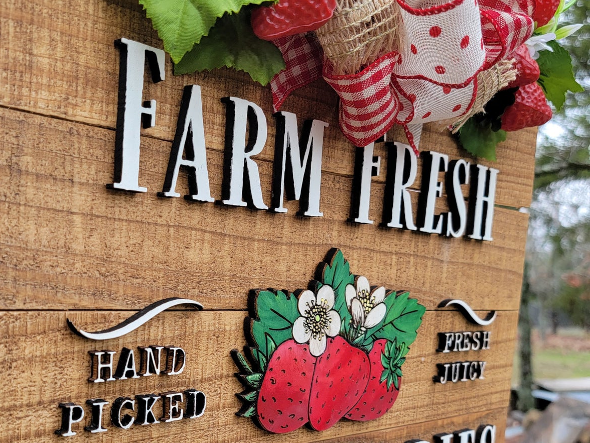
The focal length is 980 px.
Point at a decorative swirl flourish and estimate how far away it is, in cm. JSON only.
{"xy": [133, 320], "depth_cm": 48.4}
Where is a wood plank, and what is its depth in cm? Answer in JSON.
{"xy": [50, 367], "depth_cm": 46.3}
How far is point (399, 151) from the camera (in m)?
0.601
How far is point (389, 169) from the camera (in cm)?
59.8
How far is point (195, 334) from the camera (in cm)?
51.1
